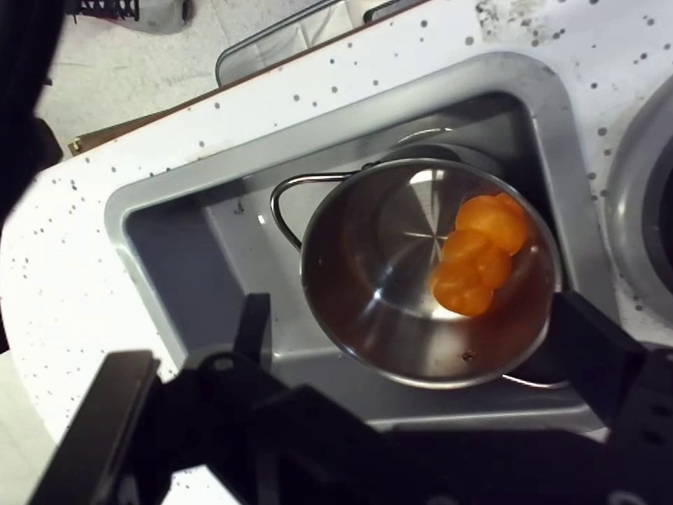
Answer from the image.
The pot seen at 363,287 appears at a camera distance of 31cm.
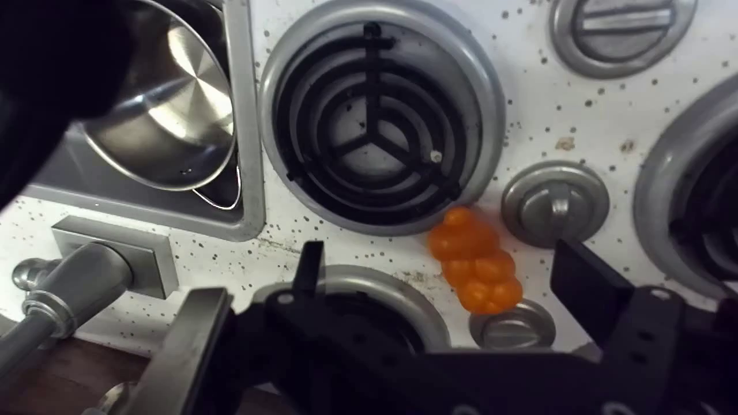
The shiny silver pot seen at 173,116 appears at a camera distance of 28cm.
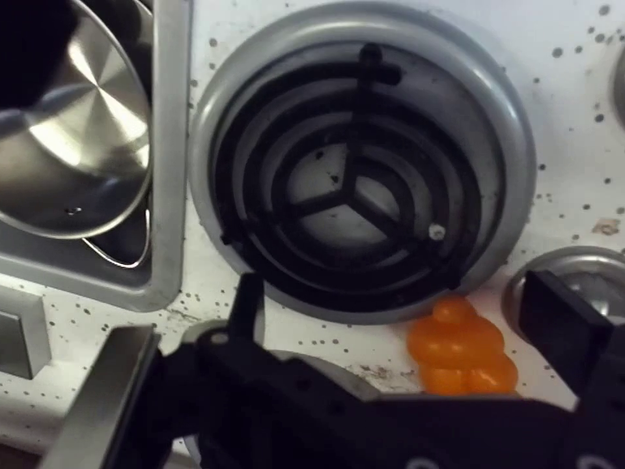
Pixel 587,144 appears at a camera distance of 17cm.
